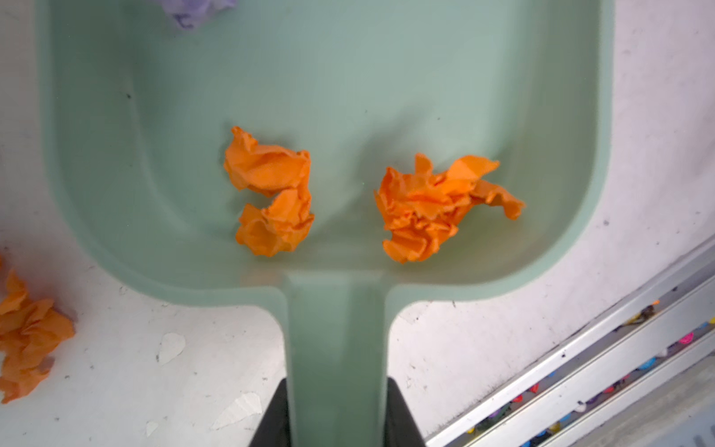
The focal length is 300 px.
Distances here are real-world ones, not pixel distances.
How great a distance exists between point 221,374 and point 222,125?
0.368 feet

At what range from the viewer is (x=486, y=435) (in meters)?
0.177

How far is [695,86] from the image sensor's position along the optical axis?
5.62 inches

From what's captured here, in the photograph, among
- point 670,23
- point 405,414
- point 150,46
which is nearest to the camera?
point 405,414

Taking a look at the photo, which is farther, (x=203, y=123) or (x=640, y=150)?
(x=640, y=150)

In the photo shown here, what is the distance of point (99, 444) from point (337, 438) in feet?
0.512

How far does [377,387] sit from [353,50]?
0.329ft

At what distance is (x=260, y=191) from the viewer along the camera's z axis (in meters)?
0.096

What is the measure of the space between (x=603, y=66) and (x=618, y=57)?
0.254ft

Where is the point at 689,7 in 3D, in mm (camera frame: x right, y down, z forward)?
(138, -84, 135)

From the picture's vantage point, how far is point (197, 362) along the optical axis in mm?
142

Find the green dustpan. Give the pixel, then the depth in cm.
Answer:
(336,79), 10.7 cm

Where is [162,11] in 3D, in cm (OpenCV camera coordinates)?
(-6.6, -6.7, 9.8)

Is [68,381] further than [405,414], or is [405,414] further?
[68,381]

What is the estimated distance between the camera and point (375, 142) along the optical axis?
11.1cm

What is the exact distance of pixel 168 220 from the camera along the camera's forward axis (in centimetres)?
9.8

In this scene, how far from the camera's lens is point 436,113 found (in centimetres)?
11.3

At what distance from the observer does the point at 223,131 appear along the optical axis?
10.4cm
